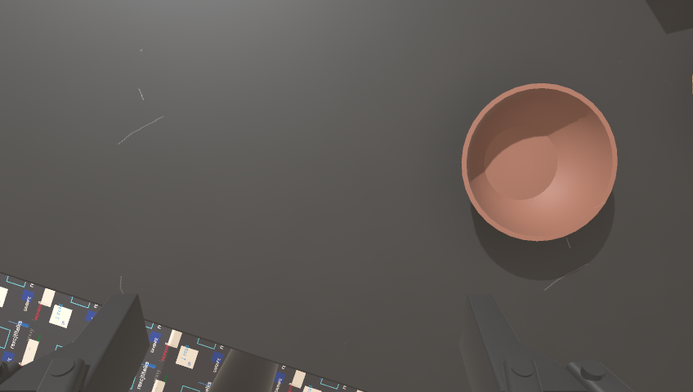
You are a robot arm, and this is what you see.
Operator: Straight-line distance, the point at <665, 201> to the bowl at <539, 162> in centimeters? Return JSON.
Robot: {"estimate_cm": 9.4}
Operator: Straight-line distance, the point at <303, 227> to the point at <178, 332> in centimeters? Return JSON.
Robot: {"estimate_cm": 109.1}
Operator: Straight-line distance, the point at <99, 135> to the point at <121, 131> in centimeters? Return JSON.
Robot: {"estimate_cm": 1.5}
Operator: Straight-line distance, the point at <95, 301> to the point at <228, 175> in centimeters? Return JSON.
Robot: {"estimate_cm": 12.4}
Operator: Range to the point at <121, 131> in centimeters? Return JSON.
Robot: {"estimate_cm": 33.1}
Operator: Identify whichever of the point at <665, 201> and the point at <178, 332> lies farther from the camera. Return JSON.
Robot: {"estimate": "point at <178, 332>"}
